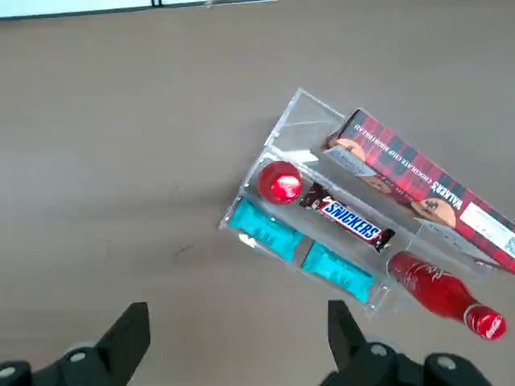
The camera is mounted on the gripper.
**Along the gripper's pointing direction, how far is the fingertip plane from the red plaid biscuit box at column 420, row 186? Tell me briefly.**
15.7 cm forward.

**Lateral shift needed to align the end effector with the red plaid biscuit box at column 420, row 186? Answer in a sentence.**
I'd say 16.8 cm right.

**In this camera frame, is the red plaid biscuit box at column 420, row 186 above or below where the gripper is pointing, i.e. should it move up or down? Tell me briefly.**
Needs to go up.

